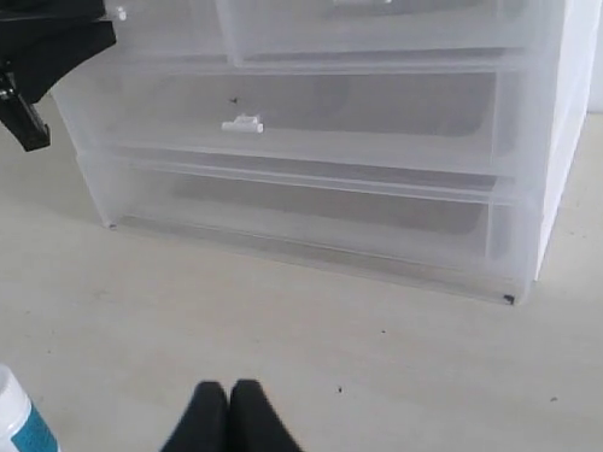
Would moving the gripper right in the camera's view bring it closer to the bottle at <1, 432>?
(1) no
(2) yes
(1) no
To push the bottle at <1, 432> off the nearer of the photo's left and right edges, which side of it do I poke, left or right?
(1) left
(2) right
(2) right
